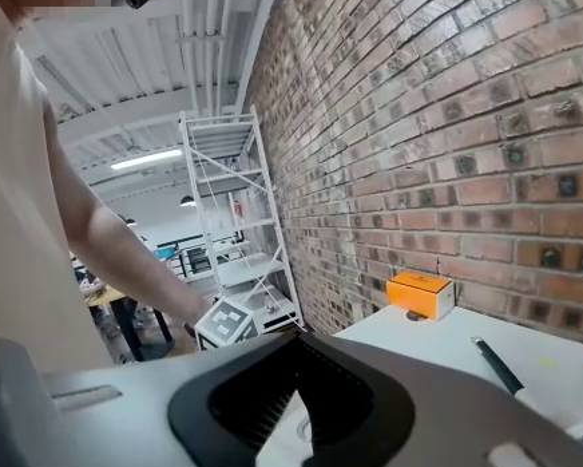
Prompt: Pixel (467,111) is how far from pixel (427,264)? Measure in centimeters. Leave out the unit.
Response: 37.1

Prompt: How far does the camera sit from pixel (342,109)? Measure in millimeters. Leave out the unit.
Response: 626

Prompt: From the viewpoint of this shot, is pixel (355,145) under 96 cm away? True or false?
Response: True

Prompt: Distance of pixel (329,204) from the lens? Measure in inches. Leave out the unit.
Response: 34.4

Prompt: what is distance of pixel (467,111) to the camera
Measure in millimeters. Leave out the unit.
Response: 275

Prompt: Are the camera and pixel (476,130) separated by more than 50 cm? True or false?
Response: False

